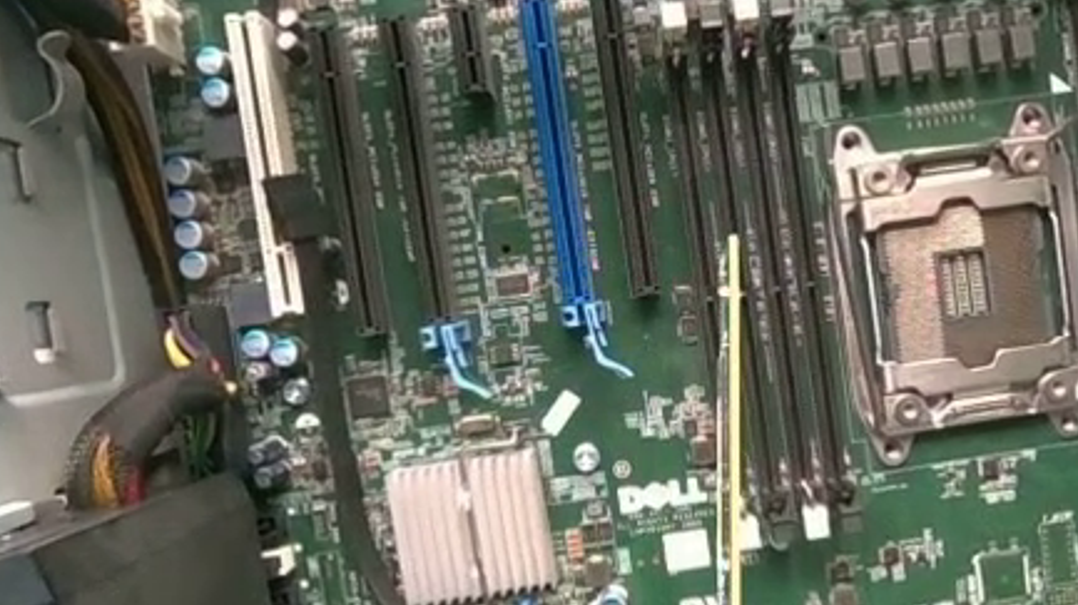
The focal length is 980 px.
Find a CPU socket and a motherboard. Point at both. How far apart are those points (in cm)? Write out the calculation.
CPU socket: pixel (957, 242), depth ≈ 29.4 cm
Motherboard: pixel (822, 48), depth ≈ 29.2 cm
Gap across the image ≈ 7.1 cm
Depth gap = 29.4 - 29.2 = 0.2 cm
Total distance = sqrt(gap across the image^2 + depth gap^2) = sqrt(7.1^2 + 0.2^2) = 7.1 cm
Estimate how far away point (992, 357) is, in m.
0.296
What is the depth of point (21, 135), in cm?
23.2
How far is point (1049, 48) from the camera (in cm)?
29.6
